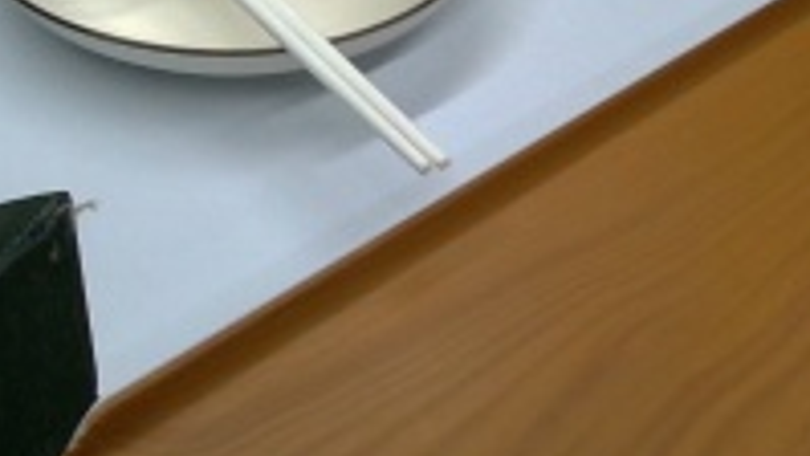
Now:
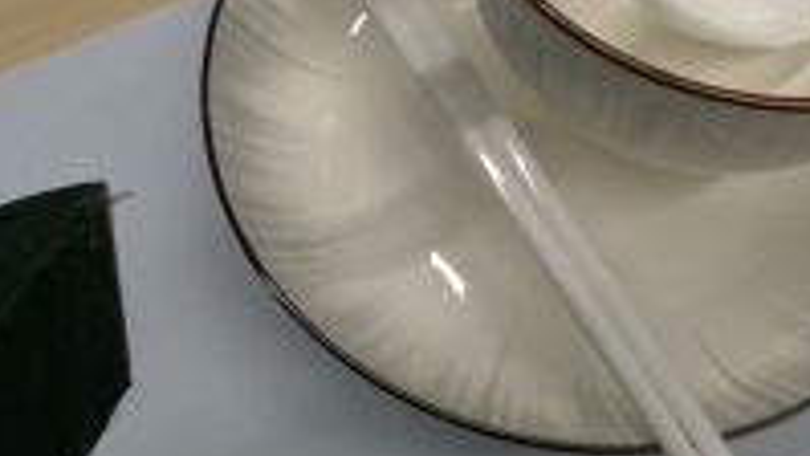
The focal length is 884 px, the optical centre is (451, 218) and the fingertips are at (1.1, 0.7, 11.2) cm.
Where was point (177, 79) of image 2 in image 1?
out of view
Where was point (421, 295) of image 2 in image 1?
[145, 27]
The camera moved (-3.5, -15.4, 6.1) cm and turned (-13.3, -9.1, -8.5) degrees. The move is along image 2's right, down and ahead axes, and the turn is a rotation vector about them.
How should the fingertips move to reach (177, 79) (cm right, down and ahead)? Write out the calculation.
Match in image 1: out of view, so can't triangulate
Depth ≈ 24.2 cm
Right of the camera = (x − centre x) × depth / focal length = (177 − 451) × 24.2 / 884 = -7.5 cm
Down from the camera = (y − centre y) × depth / focal length = (79 − 218) × 24.2 / 884 = -3.8 cm
From the fingertips = (right, down, depth) − fingertips = (-7.5, -3.8, 24.2) − (1.1, 0.7, 11.2) = (-8.6, -4.5, 13.0) cm
Between the fingers? no
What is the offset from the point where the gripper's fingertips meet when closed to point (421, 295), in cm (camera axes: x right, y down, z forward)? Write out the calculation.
Match in image 1: (145, 27)
Lens distortion: small
With the camera's turn undone = (145, 27) rotated by (13.3, 9.1, 8.5) degrees = (324, -227)
Parallax in y = -227 − 295 = -522 px
Pixels from centre = -227 − 218 = -445 px
Depth = (focal length × move down − pixels from centre × move ahead) / parallax = (884 × (-15.4) − (-445) × 6.1) / (-522) = (-13613.6 − (-2714.5)) / (-522) = -10899.1 / (-522) = 20.9 cm
Right of the camera = (x − centre x) × depth / focal length = (421 − 451) × 20.9 / 884 = -0.7 cm
Down from the camera = (y − centre y) × depth / focal length = (295 − 218) × 20.9 / 884 = 1.8 cm
From the fingertips = (right, down, depth) − fingertips = (-0.7, 1.8, 20.9) − (1.1, 0.7, 11.2) = (-1.8, 1.1, 9.7) cm
Between the fingers? no
